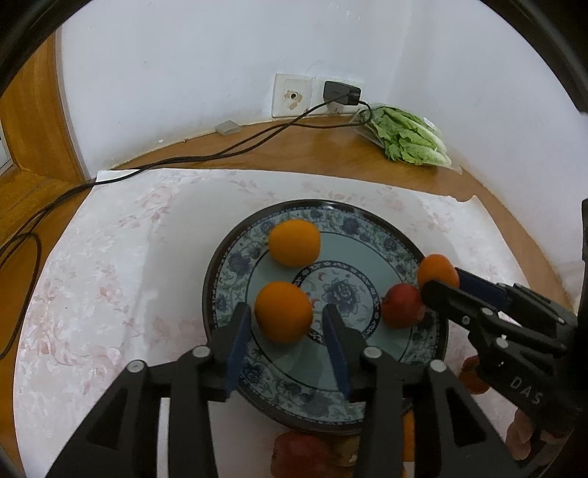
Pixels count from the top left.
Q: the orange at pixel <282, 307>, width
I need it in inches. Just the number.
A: 1.2
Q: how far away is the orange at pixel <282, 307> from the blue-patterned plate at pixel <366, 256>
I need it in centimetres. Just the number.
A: 9.7
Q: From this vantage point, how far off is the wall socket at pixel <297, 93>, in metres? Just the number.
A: 0.347
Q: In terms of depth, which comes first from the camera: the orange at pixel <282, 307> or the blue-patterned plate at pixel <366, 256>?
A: orange
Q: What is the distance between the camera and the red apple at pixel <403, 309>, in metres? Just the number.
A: 0.128
